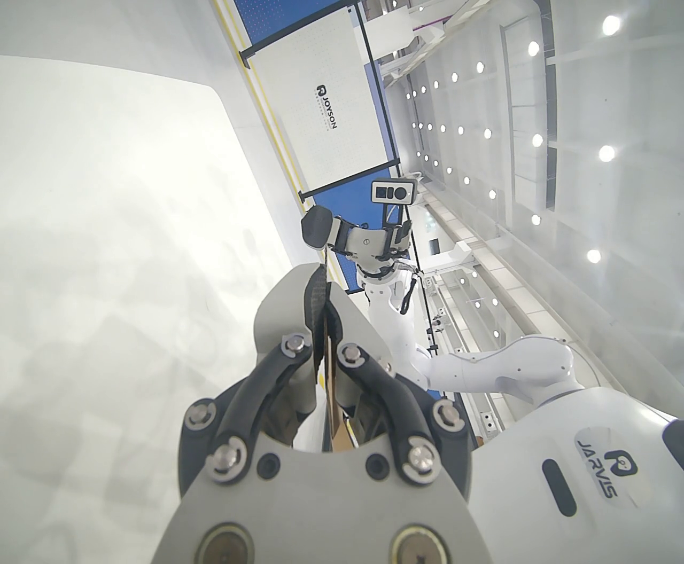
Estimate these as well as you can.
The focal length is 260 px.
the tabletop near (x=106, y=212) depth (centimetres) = 23.6
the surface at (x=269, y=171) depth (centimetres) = 240.9
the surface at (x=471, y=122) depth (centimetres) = 536.3
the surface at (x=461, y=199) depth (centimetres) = 653.7
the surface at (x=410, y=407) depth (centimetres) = 7.0
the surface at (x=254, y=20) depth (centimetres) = 220.6
